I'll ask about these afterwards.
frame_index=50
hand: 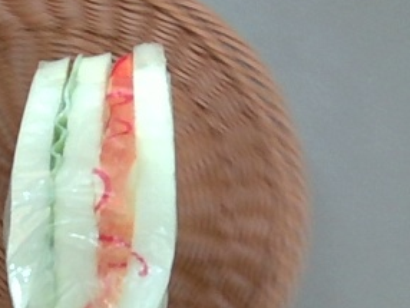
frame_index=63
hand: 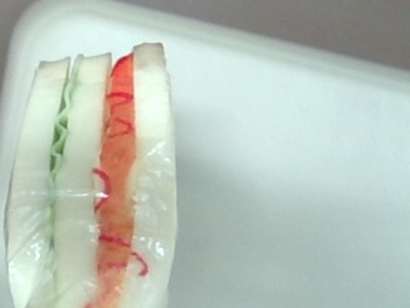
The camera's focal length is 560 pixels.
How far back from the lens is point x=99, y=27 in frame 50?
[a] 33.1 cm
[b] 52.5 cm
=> [a] 33.1 cm
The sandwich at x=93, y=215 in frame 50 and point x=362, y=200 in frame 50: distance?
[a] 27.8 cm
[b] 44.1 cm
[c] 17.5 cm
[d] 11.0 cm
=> [a] 27.8 cm
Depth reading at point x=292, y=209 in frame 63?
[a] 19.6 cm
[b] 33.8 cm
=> [b] 33.8 cm
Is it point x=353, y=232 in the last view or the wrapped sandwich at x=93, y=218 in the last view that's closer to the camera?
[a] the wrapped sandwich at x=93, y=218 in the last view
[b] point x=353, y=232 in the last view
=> [a] the wrapped sandwich at x=93, y=218 in the last view
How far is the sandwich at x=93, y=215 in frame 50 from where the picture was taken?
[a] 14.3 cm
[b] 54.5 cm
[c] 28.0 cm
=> [a] 14.3 cm
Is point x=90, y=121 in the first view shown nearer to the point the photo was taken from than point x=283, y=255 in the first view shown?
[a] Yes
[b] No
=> [a] Yes
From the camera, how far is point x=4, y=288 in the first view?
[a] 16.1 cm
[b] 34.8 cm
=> [b] 34.8 cm
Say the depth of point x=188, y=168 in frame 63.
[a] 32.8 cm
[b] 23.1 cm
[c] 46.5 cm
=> [a] 32.8 cm
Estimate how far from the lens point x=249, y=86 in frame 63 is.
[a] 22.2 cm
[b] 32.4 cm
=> [b] 32.4 cm
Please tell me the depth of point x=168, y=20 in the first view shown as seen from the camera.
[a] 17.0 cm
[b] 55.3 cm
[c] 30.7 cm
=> [c] 30.7 cm
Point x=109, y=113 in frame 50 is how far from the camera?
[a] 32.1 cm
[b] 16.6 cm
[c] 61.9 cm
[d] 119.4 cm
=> [b] 16.6 cm
